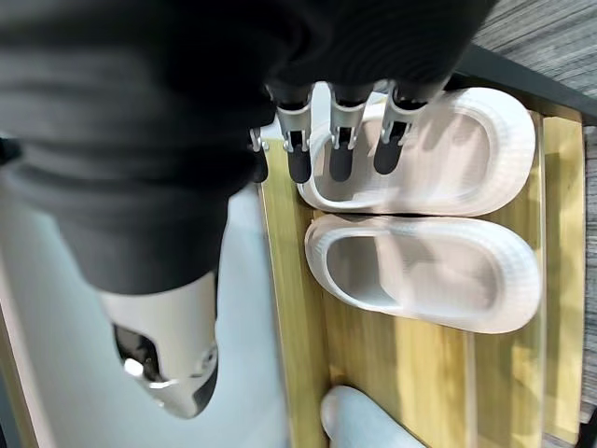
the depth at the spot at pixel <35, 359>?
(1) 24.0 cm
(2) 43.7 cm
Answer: (1)
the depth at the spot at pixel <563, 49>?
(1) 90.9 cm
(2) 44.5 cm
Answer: (2)
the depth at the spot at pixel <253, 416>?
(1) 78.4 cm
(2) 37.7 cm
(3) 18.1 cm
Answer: (2)
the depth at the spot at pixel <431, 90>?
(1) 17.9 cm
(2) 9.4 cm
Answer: (2)
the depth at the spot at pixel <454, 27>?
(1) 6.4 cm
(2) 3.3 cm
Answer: (1)
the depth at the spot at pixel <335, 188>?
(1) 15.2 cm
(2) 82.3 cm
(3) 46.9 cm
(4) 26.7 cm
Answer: (4)
